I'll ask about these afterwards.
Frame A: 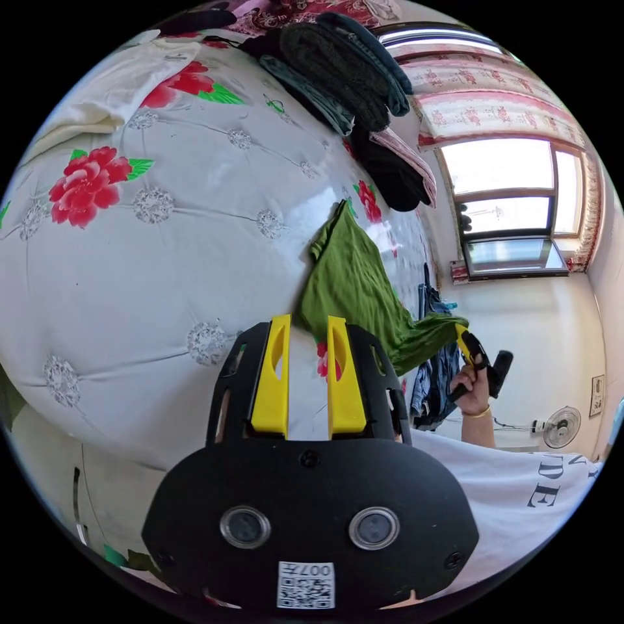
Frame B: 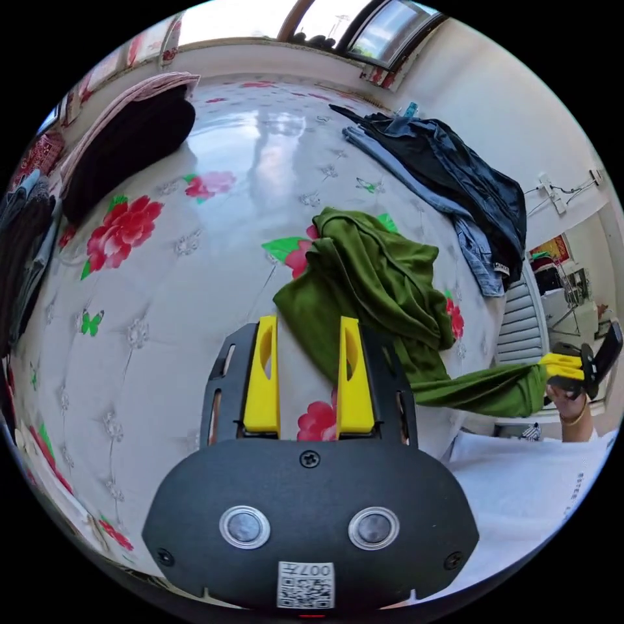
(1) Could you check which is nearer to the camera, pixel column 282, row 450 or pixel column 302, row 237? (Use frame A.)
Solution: pixel column 282, row 450
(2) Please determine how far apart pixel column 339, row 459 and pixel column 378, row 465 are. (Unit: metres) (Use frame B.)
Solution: around 0.012 meters
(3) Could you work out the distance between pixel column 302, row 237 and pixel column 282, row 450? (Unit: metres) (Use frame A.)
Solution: around 0.225 meters
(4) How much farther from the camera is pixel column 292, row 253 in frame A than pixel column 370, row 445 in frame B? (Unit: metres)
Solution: 0.159 meters
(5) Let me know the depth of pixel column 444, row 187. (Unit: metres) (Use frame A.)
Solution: around 1.186 meters
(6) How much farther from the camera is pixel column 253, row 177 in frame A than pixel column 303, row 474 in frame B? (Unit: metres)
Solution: 0.121 meters
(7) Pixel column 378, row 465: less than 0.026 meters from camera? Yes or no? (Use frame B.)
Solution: no
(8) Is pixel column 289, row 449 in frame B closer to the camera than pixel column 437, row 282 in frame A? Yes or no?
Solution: yes
